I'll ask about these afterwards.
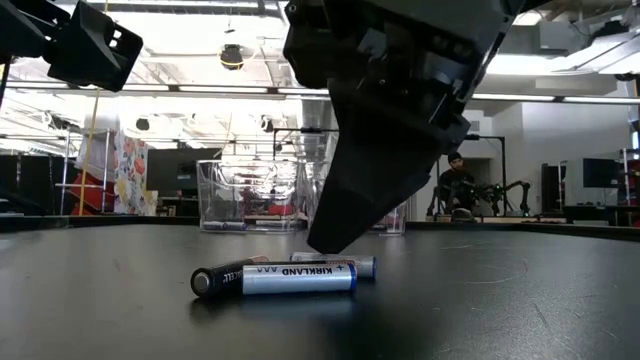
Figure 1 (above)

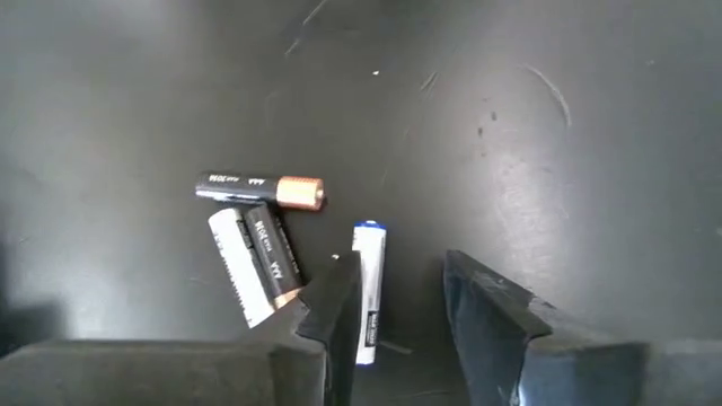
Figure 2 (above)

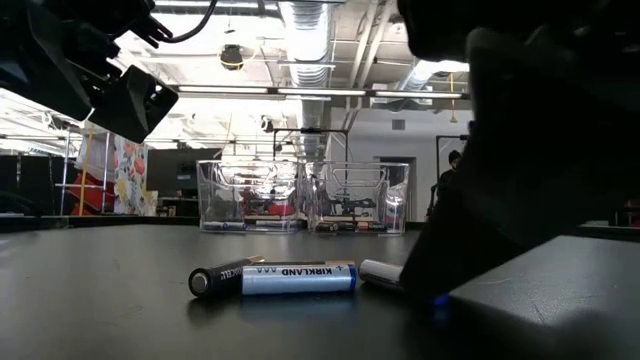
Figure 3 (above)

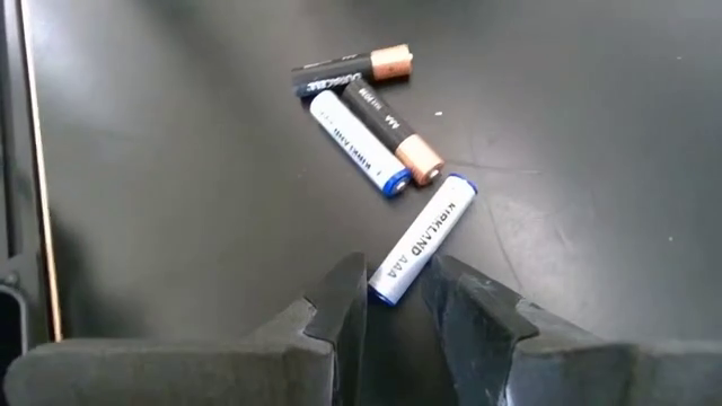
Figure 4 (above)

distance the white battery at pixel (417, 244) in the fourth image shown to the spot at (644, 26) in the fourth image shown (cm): 10.1
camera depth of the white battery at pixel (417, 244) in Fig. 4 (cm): 9.7
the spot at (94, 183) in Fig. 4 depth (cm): 11.8
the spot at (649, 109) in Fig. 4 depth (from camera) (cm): 10.5
